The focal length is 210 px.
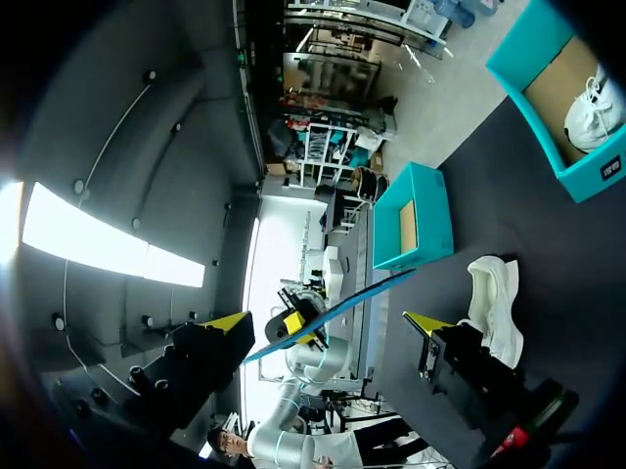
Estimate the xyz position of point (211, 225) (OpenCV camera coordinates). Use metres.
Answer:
(-2.626, -0.341, 4.107)

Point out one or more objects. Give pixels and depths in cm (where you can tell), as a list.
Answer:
- insole [337, 305]
- shoe [494, 303]: 27.2 cm

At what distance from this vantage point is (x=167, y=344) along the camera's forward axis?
6.256ft

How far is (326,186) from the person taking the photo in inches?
192.56

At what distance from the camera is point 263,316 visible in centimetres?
461.7

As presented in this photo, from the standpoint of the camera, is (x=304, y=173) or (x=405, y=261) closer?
(x=405, y=261)

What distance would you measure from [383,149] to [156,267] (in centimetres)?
377.6

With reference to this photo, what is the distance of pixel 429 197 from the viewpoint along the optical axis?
57.4 cm

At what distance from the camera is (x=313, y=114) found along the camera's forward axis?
282.8 cm

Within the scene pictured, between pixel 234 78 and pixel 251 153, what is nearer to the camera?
pixel 234 78

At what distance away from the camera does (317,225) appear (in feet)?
17.319

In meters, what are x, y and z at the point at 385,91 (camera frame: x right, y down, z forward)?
(1.182, -3.066, 3.298)

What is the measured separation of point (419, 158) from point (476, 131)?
78.22 inches

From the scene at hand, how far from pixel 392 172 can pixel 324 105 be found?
1.548 m

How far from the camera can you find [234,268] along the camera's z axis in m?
4.751

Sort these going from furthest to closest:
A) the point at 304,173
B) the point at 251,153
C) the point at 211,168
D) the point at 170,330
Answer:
the point at 304,173 → the point at 251,153 → the point at 211,168 → the point at 170,330

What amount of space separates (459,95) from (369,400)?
315.7cm

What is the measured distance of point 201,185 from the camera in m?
3.315
